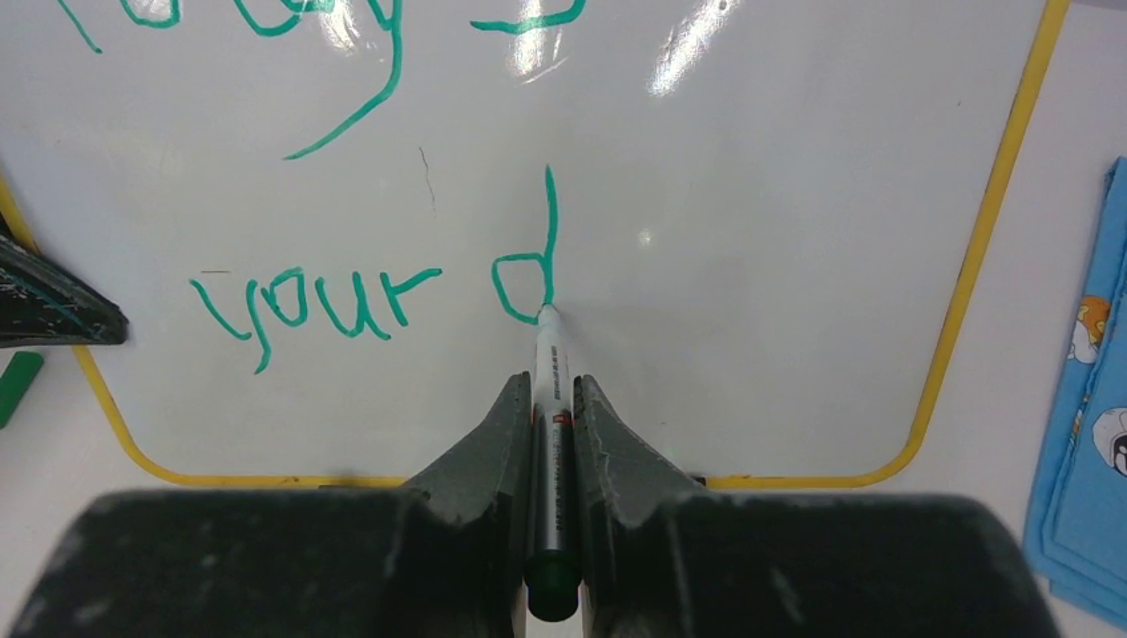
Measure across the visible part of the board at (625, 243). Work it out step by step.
Real size ≈ 35.2 cm
Opposite edges: (37, 243), (985, 243)
Size in the image = 985 - 37 = 948 px
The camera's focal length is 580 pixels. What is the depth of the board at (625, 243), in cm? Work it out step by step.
Depth = focal length * real size / size in the image = 580 * 35.2 / 948 = 21.5 cm
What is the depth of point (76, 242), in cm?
21.5
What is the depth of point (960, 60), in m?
0.176
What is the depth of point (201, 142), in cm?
19.5
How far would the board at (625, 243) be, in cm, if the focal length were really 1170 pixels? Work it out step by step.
Depth = focal length * real size / size in the image = 1170 * 35.2 / 948 = 43.4 cm
